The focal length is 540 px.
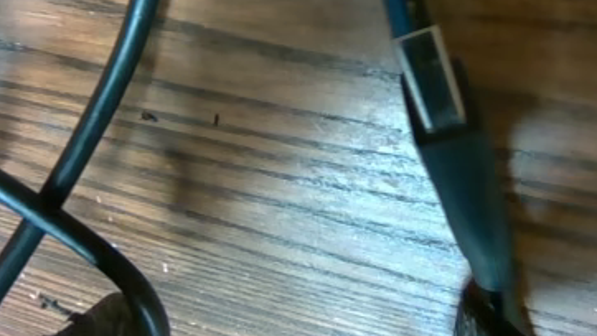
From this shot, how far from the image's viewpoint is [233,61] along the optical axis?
80mm

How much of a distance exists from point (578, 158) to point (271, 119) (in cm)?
4.5

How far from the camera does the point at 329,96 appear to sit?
78 mm

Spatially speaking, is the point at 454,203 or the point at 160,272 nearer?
the point at 454,203

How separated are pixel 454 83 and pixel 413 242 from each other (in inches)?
1.44

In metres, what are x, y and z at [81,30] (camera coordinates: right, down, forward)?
(-0.035, -0.022, 0.085)

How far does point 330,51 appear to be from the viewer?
7.4cm

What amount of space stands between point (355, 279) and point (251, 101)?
4.1cm

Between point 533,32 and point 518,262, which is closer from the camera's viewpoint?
point 533,32

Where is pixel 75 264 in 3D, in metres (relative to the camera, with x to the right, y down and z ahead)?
(-0.055, 0.023, 0.134)

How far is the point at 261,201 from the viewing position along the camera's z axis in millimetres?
97

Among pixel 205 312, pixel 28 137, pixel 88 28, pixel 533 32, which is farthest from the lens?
pixel 205 312

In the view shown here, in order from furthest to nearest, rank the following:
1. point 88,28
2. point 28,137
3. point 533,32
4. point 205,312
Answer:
point 205,312 > point 28,137 > point 88,28 > point 533,32

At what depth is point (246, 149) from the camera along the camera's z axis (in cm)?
9.0

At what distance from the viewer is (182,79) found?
8.5 centimetres

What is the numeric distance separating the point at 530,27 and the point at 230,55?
0.04 m

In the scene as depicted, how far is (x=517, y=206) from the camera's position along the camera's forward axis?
0.264 ft

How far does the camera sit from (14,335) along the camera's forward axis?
17.5 cm

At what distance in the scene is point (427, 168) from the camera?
71mm

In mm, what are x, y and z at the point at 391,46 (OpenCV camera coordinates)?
(12, -16, 70)

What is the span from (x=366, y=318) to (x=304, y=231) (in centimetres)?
2.5

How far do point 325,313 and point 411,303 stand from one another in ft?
0.06

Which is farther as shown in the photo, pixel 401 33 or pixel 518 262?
pixel 518 262
